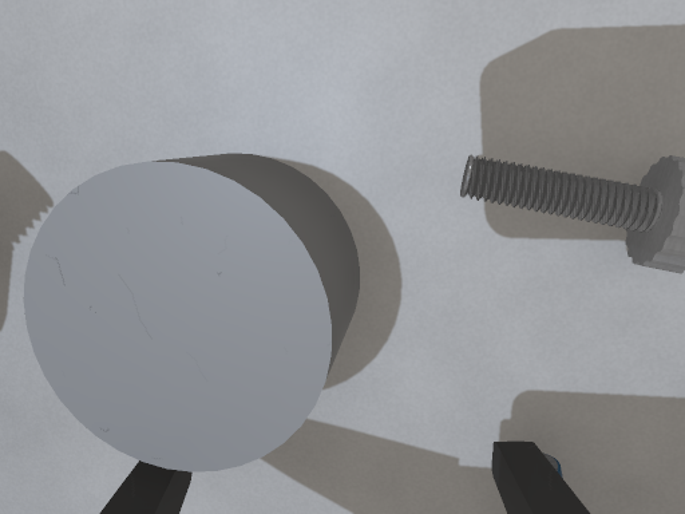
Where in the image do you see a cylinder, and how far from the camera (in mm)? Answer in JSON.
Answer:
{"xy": [191, 305], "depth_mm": 82}

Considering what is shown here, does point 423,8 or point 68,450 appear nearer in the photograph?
point 423,8

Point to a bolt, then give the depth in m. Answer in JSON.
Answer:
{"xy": [597, 202], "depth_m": 0.088}

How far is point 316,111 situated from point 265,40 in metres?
0.017

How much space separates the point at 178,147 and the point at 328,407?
66mm

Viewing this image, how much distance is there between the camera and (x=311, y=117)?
10.6 cm

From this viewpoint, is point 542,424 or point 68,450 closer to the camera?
point 542,424

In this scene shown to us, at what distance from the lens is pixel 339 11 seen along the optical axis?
0.100 m

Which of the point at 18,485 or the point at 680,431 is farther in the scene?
the point at 18,485

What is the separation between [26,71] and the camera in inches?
4.45

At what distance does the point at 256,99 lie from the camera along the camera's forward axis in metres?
0.107

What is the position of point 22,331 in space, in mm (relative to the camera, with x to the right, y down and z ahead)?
(-78, 18, 128)

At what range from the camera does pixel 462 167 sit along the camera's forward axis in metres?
0.103

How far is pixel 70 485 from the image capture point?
5.38 inches

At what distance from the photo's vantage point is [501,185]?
0.298 ft

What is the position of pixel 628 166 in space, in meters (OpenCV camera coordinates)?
(0.053, -0.017, 0.098)

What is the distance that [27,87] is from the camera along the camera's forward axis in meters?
0.114
